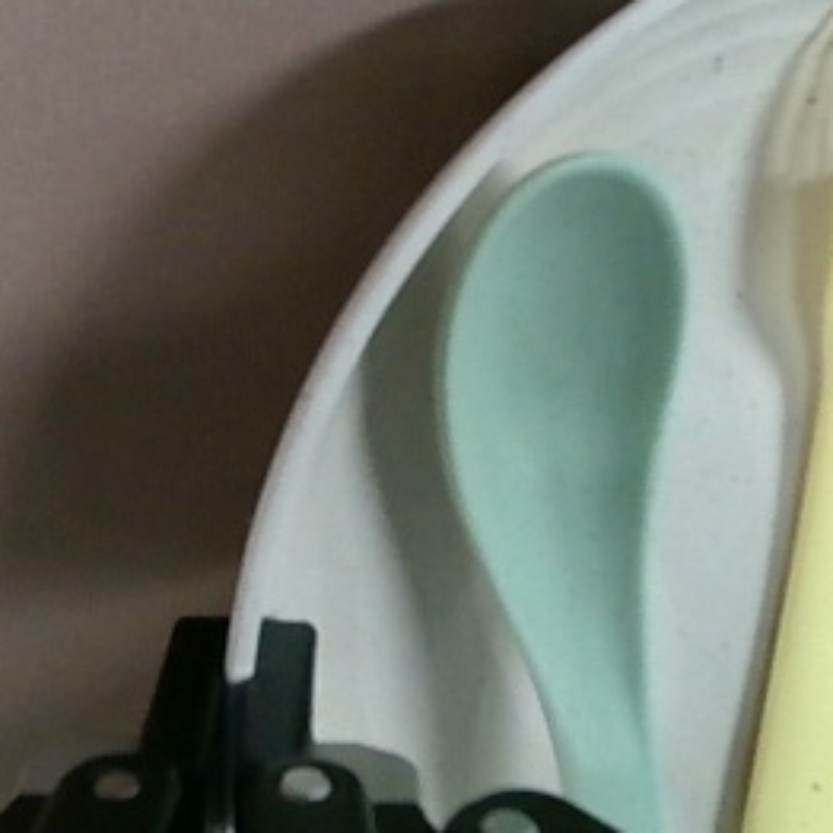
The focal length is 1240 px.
Q1. What would a ruler say the spoon at <567, 290> is, lengthwise? Use cm. Answer in JSON.
A1. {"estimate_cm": 7.6}

Q2. I want to know how far the spoon at <567, 290> is from the camera. Use cm. Answer in JSON.
A2. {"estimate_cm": 16.6}

